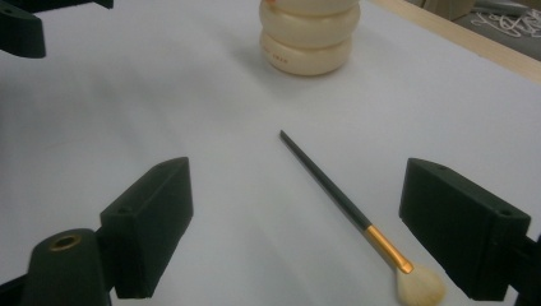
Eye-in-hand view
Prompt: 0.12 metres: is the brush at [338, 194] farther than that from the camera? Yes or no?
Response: yes

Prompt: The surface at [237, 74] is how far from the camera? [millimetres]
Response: 302

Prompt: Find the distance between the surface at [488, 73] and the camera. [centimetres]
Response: 31.0

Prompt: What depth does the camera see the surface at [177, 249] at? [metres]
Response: 0.185

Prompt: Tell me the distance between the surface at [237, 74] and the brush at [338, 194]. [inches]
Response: 6.8

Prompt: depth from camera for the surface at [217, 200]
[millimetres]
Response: 207

